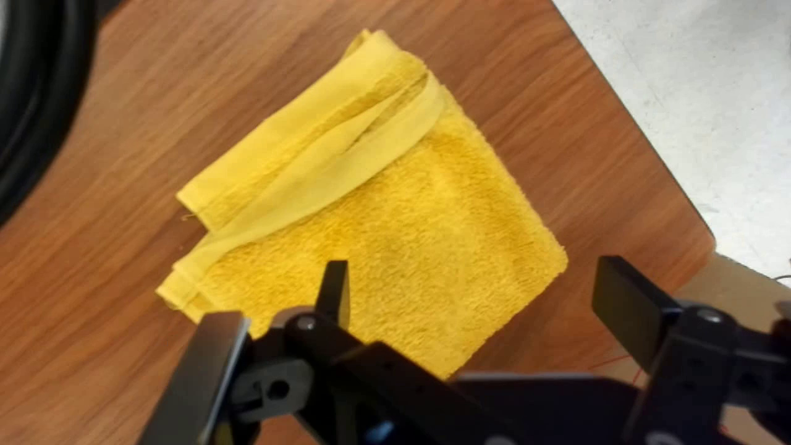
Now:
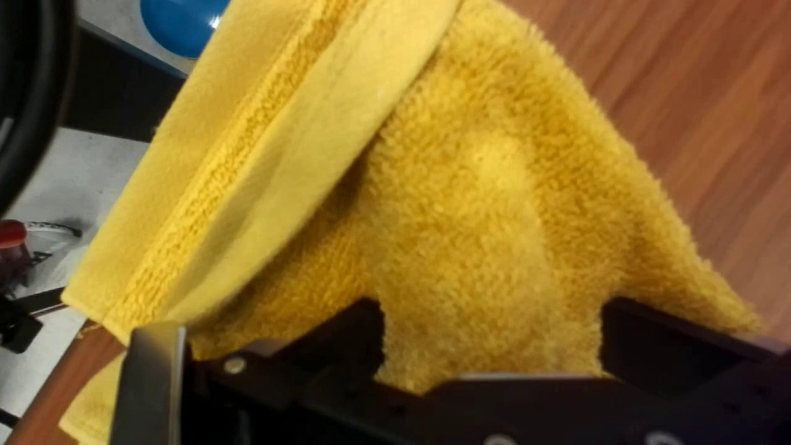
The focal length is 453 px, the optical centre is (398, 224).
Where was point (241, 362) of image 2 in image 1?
on the gripper
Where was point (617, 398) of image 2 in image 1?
on the gripper
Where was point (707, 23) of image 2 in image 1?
[416, 32]
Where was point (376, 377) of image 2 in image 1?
on the gripper
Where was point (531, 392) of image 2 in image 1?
on the gripper
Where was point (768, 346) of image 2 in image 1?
on the gripper
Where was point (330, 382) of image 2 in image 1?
on the gripper
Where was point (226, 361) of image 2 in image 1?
on the gripper
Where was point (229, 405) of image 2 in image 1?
on the gripper
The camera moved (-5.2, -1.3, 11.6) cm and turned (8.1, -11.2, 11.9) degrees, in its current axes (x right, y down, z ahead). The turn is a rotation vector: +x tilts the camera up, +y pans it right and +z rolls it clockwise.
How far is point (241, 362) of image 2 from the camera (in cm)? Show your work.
In image 1: it moves with the camera, so can't triangulate
Estimated depth ≈ 10.0 cm
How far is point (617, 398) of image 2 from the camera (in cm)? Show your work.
In image 1: it moves with the camera, so can't triangulate
Estimated depth ≈ 8.9 cm
